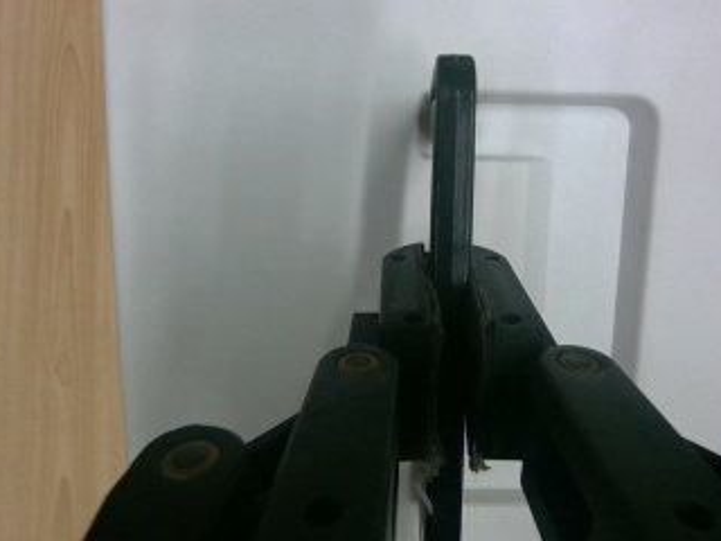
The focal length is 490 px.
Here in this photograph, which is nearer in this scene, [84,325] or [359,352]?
[359,352]

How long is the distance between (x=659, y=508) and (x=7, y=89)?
0.390 meters

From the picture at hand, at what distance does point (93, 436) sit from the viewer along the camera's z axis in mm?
332

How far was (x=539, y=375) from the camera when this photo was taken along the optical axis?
0.233 feet

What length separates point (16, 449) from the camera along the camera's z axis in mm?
340

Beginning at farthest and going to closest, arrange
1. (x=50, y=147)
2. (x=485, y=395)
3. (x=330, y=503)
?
1. (x=50, y=147)
2. (x=485, y=395)
3. (x=330, y=503)

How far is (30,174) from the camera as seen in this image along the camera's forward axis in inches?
12.57

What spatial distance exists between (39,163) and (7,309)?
9.7cm

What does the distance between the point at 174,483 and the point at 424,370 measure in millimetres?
40

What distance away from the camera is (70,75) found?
309 mm

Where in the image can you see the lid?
(257, 204)

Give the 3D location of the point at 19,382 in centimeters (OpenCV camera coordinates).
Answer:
(-22.3, 7.3, 33.5)

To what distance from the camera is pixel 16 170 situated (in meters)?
0.320

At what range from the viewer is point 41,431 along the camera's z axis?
13.24 inches

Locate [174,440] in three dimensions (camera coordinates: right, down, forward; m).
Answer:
(-0.023, 0.022, 0.063)

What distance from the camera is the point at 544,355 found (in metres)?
0.073

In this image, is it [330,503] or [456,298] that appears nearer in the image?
[330,503]

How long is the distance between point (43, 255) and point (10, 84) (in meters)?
0.107
